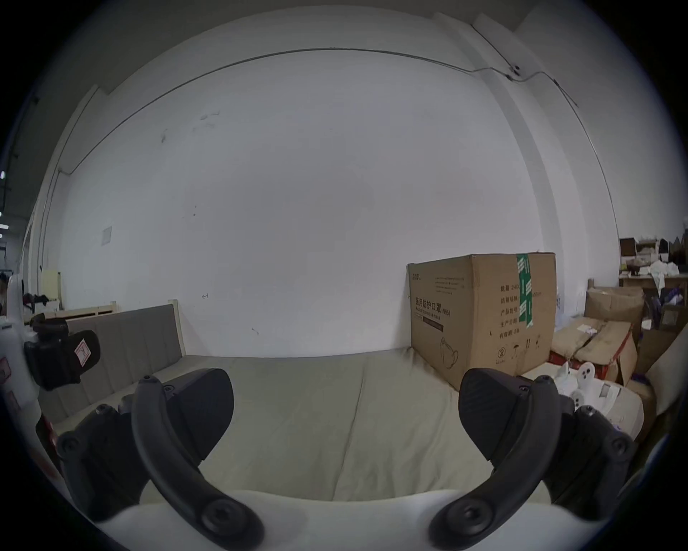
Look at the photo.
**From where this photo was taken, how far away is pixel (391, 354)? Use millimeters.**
Estimated at 1052 millimeters.

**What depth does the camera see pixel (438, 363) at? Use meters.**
Estimated at 0.789 meters.

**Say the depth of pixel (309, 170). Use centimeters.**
113.7 centimeters from the camera.

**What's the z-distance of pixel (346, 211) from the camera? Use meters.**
The depth is 1.148 meters.

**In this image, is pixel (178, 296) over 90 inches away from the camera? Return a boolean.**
False

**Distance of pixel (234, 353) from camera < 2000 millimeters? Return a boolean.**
True

